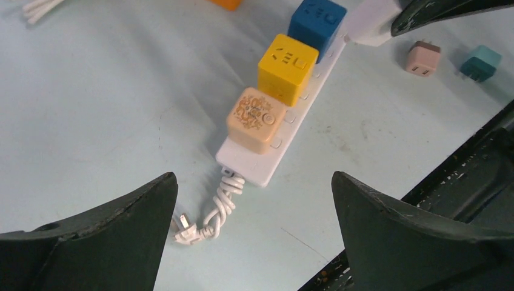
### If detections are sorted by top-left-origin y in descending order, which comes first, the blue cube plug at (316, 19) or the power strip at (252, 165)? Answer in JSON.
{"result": "the power strip"}

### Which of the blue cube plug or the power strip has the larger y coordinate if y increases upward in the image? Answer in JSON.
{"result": "the blue cube plug"}

